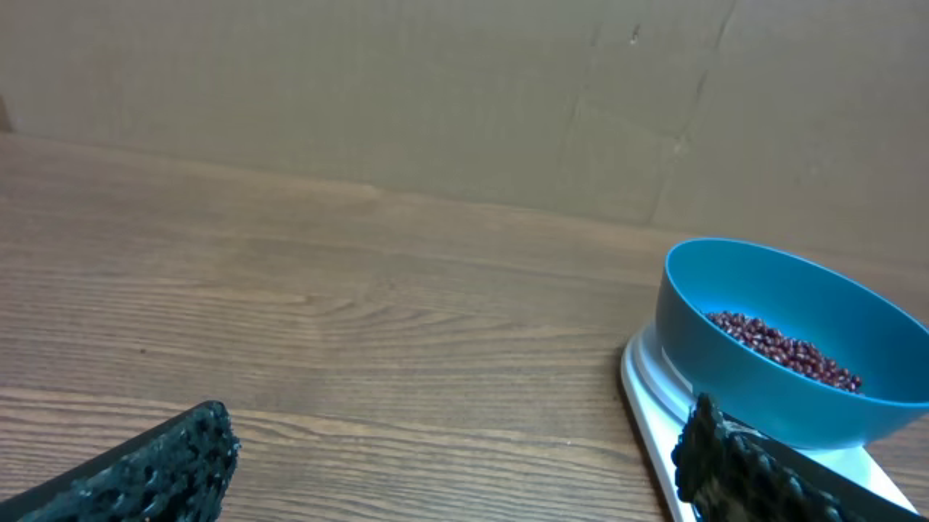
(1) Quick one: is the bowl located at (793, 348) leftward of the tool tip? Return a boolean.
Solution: false
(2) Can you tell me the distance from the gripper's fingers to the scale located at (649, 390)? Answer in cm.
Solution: 26.6 centimeters
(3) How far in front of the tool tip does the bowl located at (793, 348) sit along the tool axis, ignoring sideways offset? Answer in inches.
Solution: 8.5 inches
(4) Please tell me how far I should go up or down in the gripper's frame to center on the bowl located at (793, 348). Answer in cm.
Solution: down 13.9 centimeters
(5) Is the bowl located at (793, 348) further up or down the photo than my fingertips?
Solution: up
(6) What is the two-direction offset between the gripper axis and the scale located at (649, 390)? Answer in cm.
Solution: right 12.6 centimeters and down 14.9 centimeters
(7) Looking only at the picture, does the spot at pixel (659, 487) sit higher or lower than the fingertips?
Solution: lower
